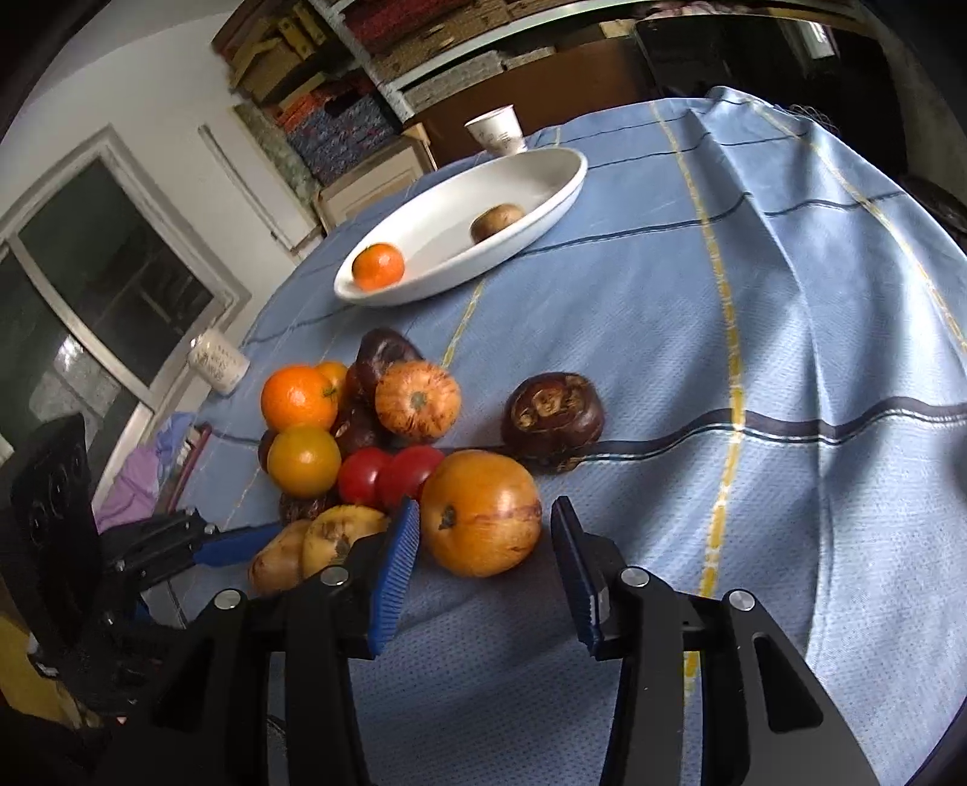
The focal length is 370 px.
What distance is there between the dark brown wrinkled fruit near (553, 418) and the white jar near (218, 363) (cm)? It comes to 46.3cm.
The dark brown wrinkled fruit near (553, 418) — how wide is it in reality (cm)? Probably around 4.0cm.
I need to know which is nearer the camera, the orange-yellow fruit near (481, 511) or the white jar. Closer: the orange-yellow fruit
